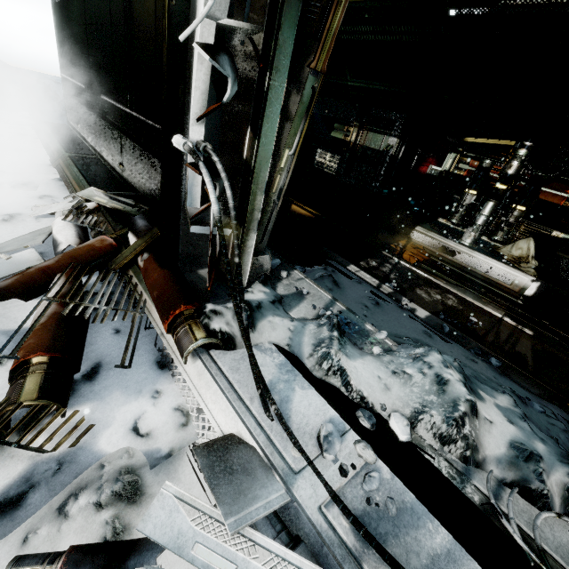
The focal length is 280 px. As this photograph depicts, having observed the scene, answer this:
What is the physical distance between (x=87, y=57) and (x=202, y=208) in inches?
222

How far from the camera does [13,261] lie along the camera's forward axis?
2.78 metres

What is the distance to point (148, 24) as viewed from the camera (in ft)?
10.4

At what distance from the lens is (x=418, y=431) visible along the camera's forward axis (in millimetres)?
2051

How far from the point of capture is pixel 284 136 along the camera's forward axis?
2.36 metres

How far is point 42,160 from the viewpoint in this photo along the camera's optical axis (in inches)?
226

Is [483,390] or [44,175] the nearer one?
[483,390]

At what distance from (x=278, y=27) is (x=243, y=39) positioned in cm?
26

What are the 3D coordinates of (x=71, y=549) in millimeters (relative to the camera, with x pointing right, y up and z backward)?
(-922, -1150, -1232)

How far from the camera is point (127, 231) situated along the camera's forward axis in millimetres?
3436

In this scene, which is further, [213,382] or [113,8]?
[113,8]

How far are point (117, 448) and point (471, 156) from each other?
10.3 metres

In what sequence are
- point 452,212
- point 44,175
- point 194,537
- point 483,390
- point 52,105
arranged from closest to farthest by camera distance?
1. point 194,537
2. point 483,390
3. point 44,175
4. point 452,212
5. point 52,105

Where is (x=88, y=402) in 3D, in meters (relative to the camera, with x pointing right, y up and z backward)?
(-1.32, -0.79, -1.91)

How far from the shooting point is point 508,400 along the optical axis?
256 centimetres

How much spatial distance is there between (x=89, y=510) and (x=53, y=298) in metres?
1.55

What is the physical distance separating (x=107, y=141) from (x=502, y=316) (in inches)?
311

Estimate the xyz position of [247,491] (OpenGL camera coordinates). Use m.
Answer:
(-0.19, -1.04, -1.44)

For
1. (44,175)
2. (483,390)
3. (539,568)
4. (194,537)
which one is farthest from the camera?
(44,175)

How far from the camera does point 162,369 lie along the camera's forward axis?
87.7 inches

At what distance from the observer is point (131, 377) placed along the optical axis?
212 centimetres

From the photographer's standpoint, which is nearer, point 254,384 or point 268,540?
point 268,540

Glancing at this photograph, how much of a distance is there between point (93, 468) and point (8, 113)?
11836 millimetres
